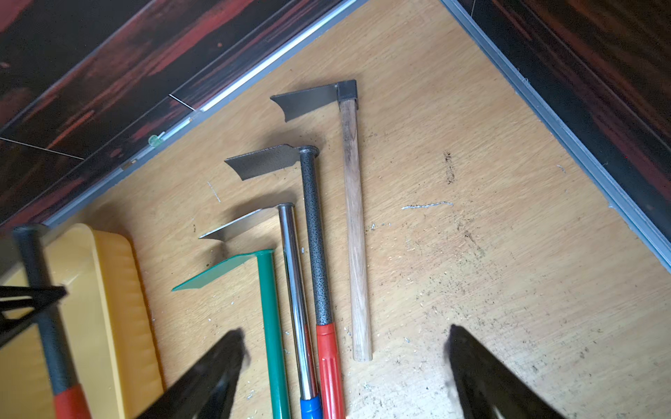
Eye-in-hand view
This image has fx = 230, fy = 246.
<question>how far r the fingers from the blue grip at 311,406
Answer in mm.</question>
<answer>268</answer>
